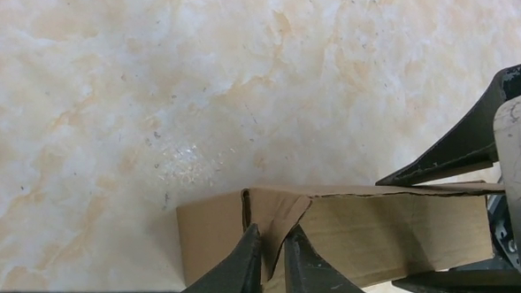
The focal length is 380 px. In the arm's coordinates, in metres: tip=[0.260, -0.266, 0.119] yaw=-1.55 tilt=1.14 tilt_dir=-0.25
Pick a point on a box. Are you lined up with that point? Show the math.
Box: pixel (386, 232)
Going straight down, the gripper lands at: (275, 231)
Gap right in the image: about 0.075 m
Gap up in the image: about 0.002 m
Image right, in the arm's axes = (cos(yaw), sin(yaw)) = (cos(-1.55), sin(-1.55)) = (0.021, -1.000)
Image up, in the arm's axes = (-sin(yaw), cos(yaw)) = (1.000, 0.021)
Move = gap right * image right + gap up * image up = 0.075 * (0.021, -1.000) + 0.002 * (1.000, 0.021) = (0.004, -0.075) m
New position = tip + move = (0.260, -0.266) + (0.004, -0.075) = (0.264, -0.341) m
Distance to move = sqrt(0.004^2 + (-0.075)^2) = 0.075 m
Lined up (within 0.02 m)? 0.075 >= 0.02, so no
